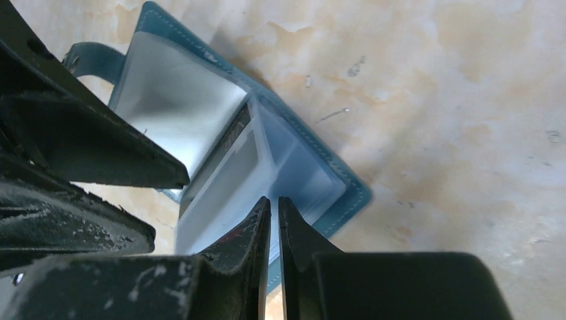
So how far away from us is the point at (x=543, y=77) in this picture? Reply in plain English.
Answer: Along the camera's viewing axis, the point at (x=543, y=77) is 10.2 cm out.
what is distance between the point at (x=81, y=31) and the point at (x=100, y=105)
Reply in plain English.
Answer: The distance from the point at (x=81, y=31) to the point at (x=100, y=105) is 19.2 cm.
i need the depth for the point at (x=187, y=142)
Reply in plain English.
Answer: The distance from the camera to the point at (x=187, y=142) is 17.4 cm.
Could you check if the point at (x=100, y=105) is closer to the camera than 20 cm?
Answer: Yes.
